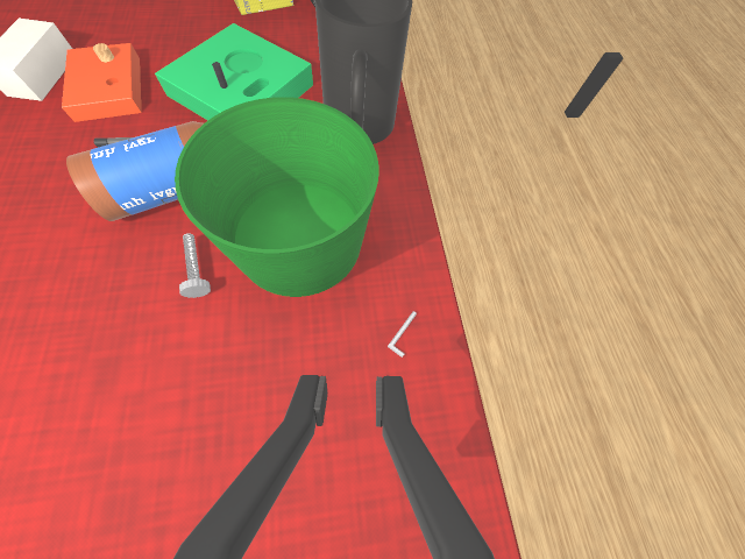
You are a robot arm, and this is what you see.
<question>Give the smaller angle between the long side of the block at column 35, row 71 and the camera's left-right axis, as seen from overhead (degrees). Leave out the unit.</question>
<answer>84</answer>
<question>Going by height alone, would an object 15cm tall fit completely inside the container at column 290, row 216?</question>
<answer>No.</answer>
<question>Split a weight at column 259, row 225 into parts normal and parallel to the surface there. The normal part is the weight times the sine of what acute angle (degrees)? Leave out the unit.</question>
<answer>90</answer>
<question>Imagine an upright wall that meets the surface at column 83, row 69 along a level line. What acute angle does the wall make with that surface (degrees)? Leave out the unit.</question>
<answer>90</answer>
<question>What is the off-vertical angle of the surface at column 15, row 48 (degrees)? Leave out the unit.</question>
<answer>90</answer>
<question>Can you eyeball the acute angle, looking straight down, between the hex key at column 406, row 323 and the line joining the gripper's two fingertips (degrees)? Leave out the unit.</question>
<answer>54</answer>
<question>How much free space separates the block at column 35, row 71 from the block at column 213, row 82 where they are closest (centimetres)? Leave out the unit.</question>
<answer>11</answer>
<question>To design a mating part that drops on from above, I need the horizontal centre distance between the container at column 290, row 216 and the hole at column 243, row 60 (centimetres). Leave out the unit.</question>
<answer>19</answer>
